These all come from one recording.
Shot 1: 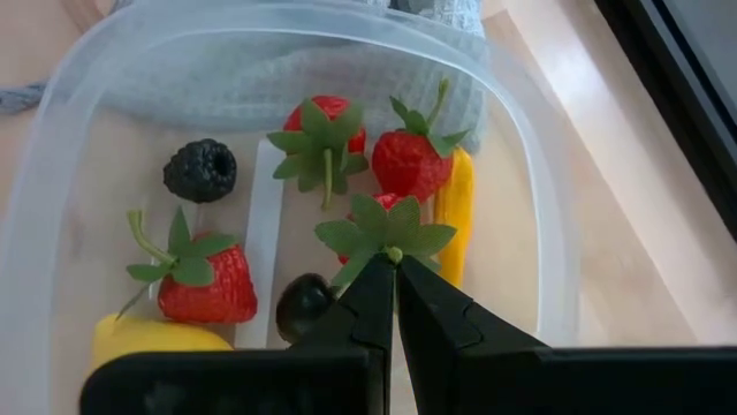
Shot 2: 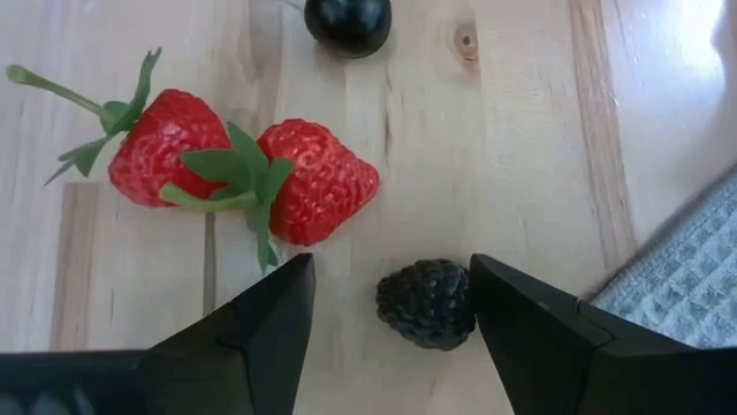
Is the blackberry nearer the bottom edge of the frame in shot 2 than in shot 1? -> yes
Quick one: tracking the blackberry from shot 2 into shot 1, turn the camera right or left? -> left
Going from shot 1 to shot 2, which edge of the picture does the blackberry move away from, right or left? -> left
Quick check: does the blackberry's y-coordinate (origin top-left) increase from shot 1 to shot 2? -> yes
